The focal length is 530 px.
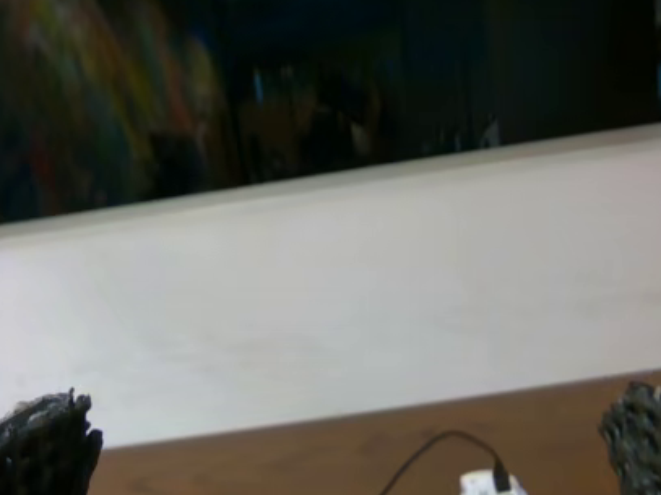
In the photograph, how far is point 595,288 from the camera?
2.587 feet

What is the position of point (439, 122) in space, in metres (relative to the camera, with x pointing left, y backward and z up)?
(-0.167, -0.805, 0.192)

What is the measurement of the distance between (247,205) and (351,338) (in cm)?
25.4

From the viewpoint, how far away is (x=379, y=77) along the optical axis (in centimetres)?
79.8

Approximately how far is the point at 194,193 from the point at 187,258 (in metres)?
0.110

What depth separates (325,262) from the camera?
30.66 inches

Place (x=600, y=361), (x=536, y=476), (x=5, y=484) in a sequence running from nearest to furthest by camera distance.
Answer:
(x=5, y=484), (x=536, y=476), (x=600, y=361)

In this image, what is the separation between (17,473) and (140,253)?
744 millimetres

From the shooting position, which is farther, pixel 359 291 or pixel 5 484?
pixel 359 291

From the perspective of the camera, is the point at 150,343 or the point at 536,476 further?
the point at 150,343

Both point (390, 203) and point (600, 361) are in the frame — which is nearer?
point (390, 203)

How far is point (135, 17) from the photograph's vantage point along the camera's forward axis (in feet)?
2.573

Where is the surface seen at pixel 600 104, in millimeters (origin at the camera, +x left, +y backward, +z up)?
(-410, -790, 217)

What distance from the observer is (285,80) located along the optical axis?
2.627 ft

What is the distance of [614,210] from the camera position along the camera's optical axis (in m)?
0.763

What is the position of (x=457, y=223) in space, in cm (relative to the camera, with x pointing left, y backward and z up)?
(-18.5, -76.6, 3.6)

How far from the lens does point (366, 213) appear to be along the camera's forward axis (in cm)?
76.3

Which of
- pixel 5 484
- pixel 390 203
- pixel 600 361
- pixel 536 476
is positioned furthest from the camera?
pixel 600 361

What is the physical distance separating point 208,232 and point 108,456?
39.2 centimetres

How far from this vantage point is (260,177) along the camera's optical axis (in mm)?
820

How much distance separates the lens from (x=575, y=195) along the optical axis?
0.759 meters

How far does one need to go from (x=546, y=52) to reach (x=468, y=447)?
582mm

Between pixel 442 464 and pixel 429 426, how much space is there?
0.281 ft
